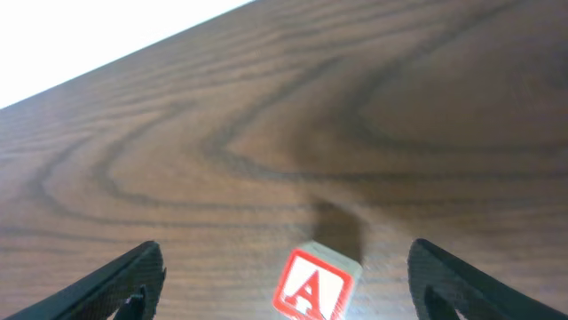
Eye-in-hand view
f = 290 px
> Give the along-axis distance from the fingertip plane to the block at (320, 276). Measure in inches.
The gripper's remaining advance to be level with the block at (320, 276) is 0.9 in.
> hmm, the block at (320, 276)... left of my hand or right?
The lateral correction needed for the block at (320, 276) is to the right.
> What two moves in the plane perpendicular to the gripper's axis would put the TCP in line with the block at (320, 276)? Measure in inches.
Aligning the claw with the block at (320, 276) in the end effector's frame takes 0.7 in right and 1.2 in down.
